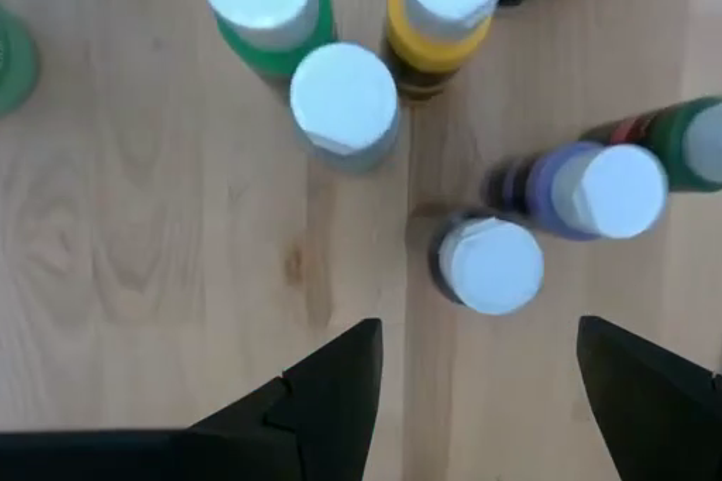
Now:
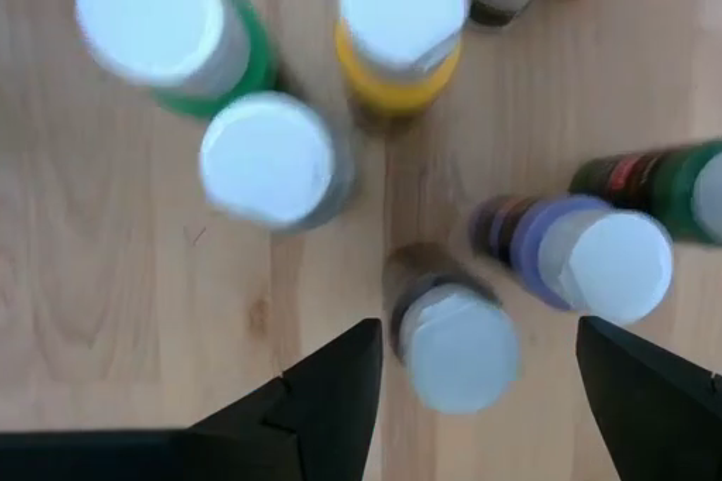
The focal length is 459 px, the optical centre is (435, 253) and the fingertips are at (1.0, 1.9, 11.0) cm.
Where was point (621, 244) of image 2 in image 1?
[622, 170]
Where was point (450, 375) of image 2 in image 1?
[488, 279]
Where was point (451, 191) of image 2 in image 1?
[468, 154]
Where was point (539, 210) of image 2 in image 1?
[551, 155]
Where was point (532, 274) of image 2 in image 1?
[546, 206]
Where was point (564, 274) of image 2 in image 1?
[577, 194]
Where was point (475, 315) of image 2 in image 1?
[508, 232]
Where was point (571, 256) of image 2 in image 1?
[582, 178]
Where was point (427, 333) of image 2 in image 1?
[469, 247]
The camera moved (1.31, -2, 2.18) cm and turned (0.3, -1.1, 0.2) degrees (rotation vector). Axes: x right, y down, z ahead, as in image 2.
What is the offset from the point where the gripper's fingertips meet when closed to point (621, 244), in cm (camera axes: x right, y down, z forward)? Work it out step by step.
Same point in image 1: (622, 170)
Lens distortion: small
Corrected for the turn = (622, 170) rotated by (-0.3, 1.1, -0.2) degrees = (632, 171)
Shift in y = 171 - 244 = -73 px
Pixels from centre = 171 - 253 = -82 px
Depth = (focal length * move down - pixels from centre * move ahead) / shift = (459 * (-2) - (-82) * 2.18) / (-73) = (-918 - (-178.76)) / (-73) = -739.24 / (-73) = 10.1 cm
Right of the camera = (x - centre x) * depth / focal length = (621 - 435) * 10.1 / 459 = 4.1 cm
Down from the camera = (y - centre y) * depth / focal length = (244 - 253) * 10.1 / 459 = -0.2 cm
Offset = (right, down, depth) - fingertips = (4.1, -0.2, 10.1) - (1.0, 1.9, 11.0) = (3.1, -2.1, -0.9) cm
Is that point where the fingertips would close? no
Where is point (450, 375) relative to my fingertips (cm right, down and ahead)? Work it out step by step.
Same point in image 1: (488, 279)
Lens distortion: small
Corrected for the turn = (488, 279) rotated by (-0.3, 1.1, -0.2) degrees = (497, 281)
Shift in y = 281 - 375 = -94 px
Pixels from centre = 281 - 253 = 28 px
Depth = (focal length * move down - pixels from centre * move ahead) / shift = (459 * (-2) - 28 * 2.18) / (-94) = (-918 - 61.04) / (-94) = -979.04 / (-94) = 10.4 cm
Right of the camera = (x - centre x) * depth / focal length = (450 - 435) * 10.4 / 459 = 0.3 cm
Down from the camera = (y - centre y) * depth / focal length = (375 - 253) * 10.4 / 459 = 2.8 cm
Offset = (right, down, depth) - fingertips = (0.3, 2.8, 10.4) - (1.0, 1.9, 11.0) = (-0.7, 0.9, -0.6) cm
Is that point where the fingertips would close? yes
